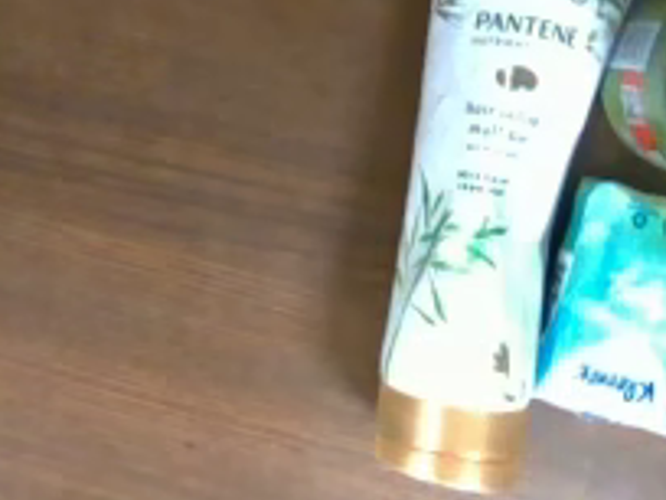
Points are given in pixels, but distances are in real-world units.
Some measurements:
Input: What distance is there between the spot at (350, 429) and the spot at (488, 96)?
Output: 0.131 m
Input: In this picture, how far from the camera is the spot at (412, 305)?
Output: 0.346 m
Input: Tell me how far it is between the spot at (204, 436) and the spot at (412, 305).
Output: 0.095 m
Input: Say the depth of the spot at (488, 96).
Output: 0.333 m
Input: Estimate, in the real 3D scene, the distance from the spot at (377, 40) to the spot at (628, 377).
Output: 0.138 m
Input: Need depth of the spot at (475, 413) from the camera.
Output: 0.344 m
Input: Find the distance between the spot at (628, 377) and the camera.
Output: 0.365 m
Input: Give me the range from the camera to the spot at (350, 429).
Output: 0.390 m
